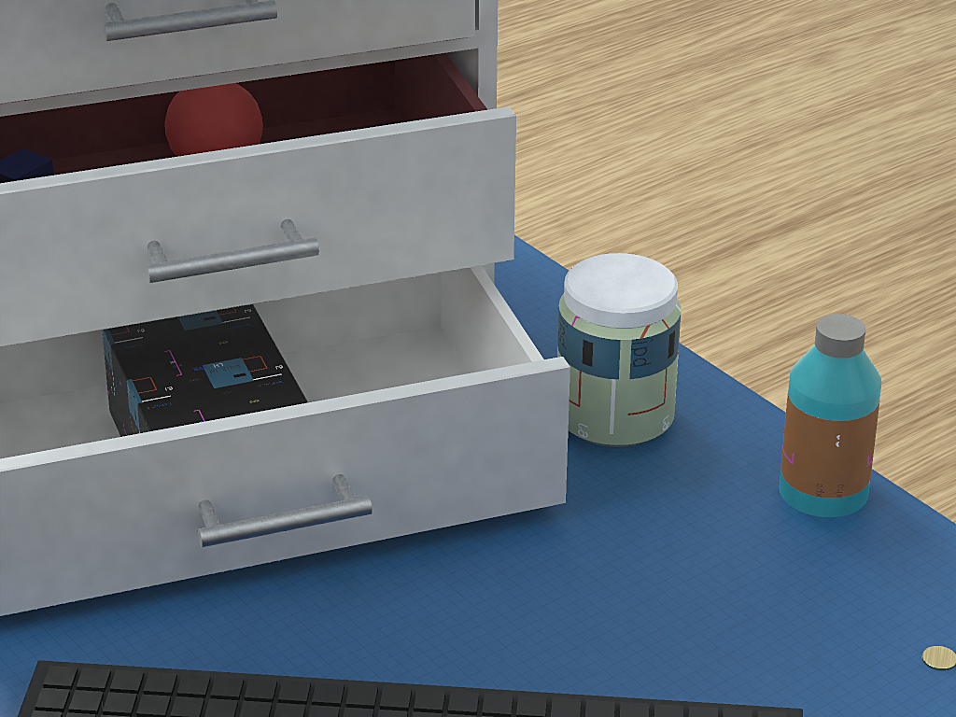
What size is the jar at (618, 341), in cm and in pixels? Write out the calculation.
Actual size ≈ 12.6 cm
Edge pixels: (615, 446), (621, 253)
Size in pixels = √((621 − 615)² + (446 − 253)²) = 193 px
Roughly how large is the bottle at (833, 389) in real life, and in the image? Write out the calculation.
Actual size ≈ 13.1 cm
Edge pixels: (820, 515), (842, 315)
Size in pixels = √((842 − 820)² + (515 − 315)²) = 201 px
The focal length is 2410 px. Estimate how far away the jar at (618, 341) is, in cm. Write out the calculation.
Distance from the camera = focal length × actual size / size in pixels = 2410 × 12.6 / 193 = 157.3 cm
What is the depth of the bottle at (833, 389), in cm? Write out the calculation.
Distance from the camera = focal length × actual size / size in pixels = 2410 × 13.1 / 201 = 157.1 cm
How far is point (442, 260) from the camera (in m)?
1.50
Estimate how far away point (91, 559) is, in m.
1.40
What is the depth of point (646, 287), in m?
1.54
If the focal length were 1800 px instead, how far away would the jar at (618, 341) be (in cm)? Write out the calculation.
Distance from the camera = focal length × actual size / size in pixels = 1800 × 12.6 / 193 = 117.5 cm
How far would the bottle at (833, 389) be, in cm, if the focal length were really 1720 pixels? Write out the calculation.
Distance from the camera = focal length × actual size / size in pixels = 1720 × 13.1 / 201 = 112.1 cm
